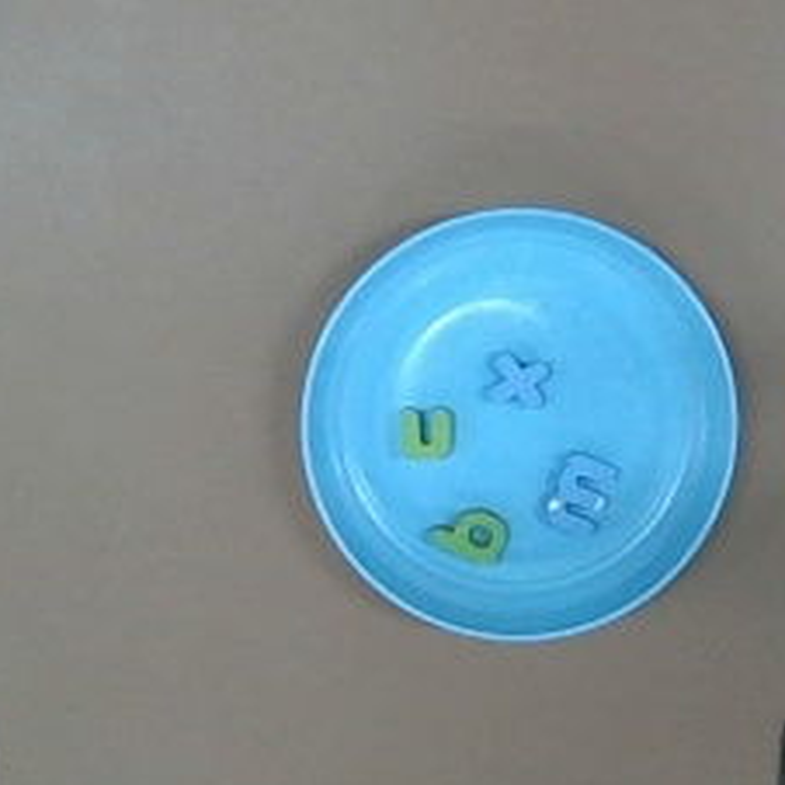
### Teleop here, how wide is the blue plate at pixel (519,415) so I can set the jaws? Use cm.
19.9 cm

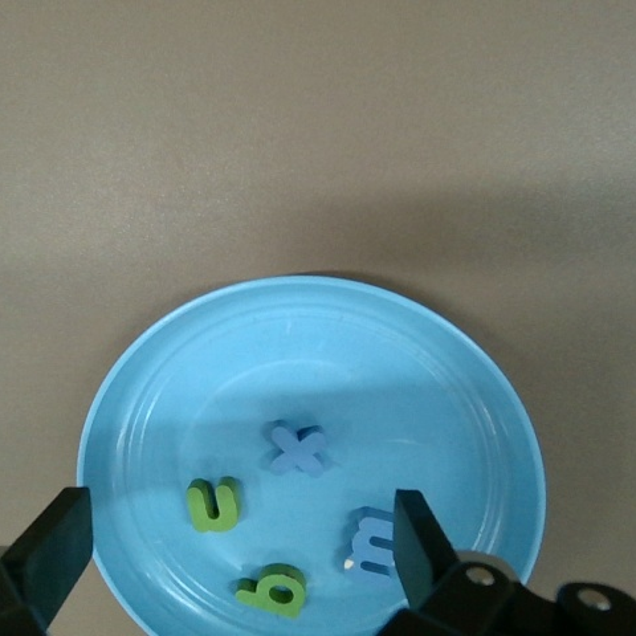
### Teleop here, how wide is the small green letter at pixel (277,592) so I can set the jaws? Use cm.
2.9 cm

